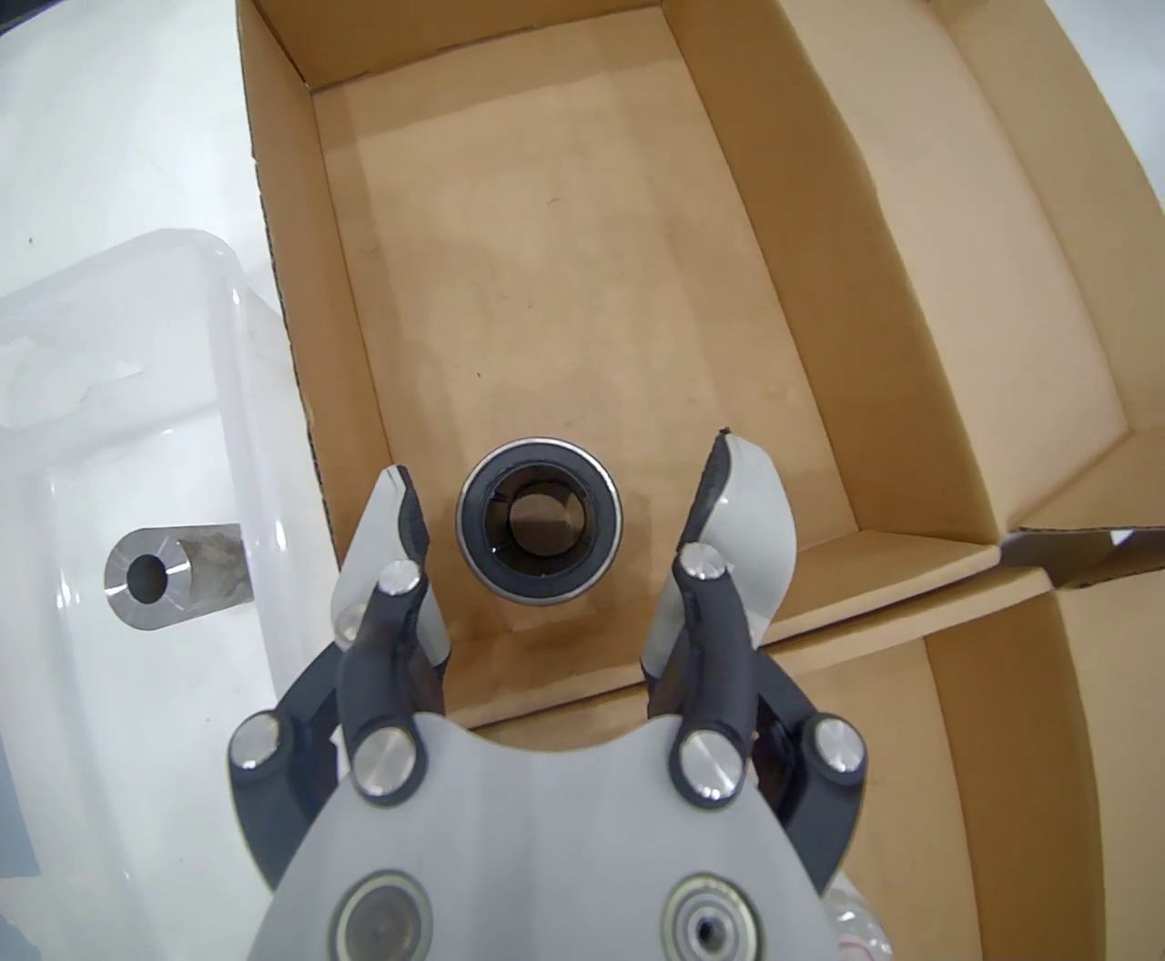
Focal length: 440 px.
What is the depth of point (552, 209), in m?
0.215
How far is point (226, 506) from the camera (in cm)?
20.6
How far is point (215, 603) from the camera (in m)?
0.169
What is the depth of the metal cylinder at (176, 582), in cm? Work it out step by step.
Physical size ≈ 3.6 cm
Endpoints: (165, 527), (185, 621)
Size in the image = √((185 - 165)² + (621 - 527)²) = 96 px
Distance = focal length · physical size / size in the image = 440 · 3.6 / 96 = 16.5 cm
